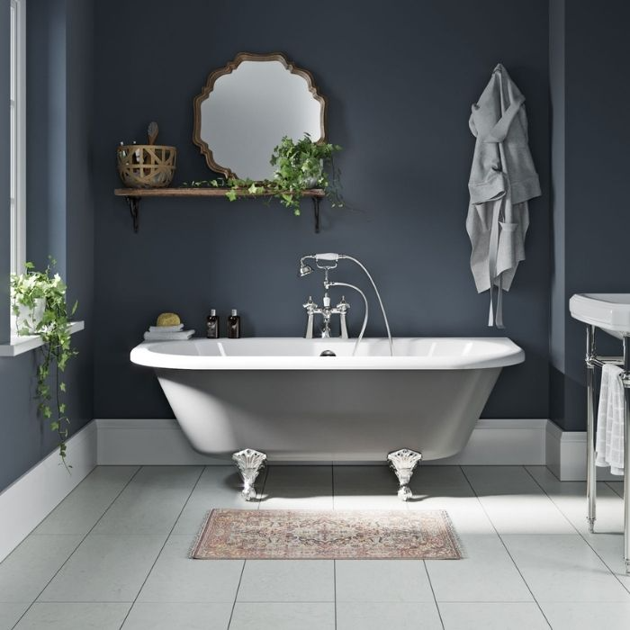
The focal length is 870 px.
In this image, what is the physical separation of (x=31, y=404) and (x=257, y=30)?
2.11 metres

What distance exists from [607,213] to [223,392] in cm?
191

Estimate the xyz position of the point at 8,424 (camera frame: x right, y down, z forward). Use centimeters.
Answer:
(-109, 39, 311)

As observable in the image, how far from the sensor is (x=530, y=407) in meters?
4.33

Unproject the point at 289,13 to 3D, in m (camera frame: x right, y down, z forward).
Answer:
(-0.12, -1.46, 4.24)

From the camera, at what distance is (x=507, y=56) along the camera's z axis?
4234mm

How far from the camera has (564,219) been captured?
3.96 m

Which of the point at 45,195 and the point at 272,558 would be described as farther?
the point at 45,195

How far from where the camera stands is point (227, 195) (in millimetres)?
4070

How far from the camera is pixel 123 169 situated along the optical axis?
4.07m

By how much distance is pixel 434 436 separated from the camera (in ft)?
12.0

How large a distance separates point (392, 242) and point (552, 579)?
195cm

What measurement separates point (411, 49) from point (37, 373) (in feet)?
7.62

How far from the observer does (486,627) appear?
8.00ft

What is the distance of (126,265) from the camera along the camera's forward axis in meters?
4.31

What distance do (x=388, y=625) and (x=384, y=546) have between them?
2.09 ft

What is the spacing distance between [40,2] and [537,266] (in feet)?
8.46

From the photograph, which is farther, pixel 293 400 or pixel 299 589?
pixel 293 400

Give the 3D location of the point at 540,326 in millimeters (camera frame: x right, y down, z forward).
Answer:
(1107, 55, 4289)

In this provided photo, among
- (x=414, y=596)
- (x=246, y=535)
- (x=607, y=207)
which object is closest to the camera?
(x=414, y=596)

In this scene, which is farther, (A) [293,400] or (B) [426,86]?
(B) [426,86]

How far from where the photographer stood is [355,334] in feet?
14.1

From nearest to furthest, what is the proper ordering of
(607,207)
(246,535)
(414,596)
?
(414,596) < (246,535) < (607,207)
